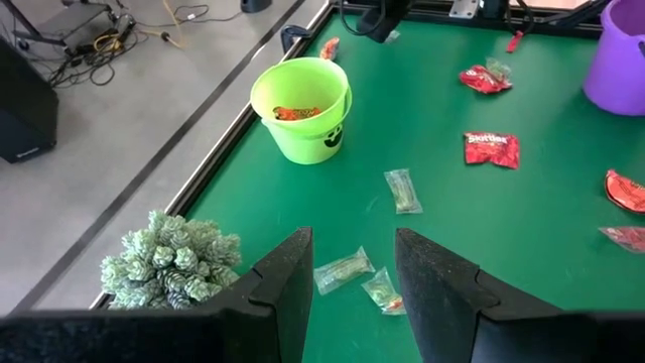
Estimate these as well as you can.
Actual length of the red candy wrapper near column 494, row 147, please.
8.0 centimetres.

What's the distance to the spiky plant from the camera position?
32.7 centimetres.

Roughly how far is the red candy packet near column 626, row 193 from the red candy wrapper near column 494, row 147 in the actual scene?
17.2 centimetres.

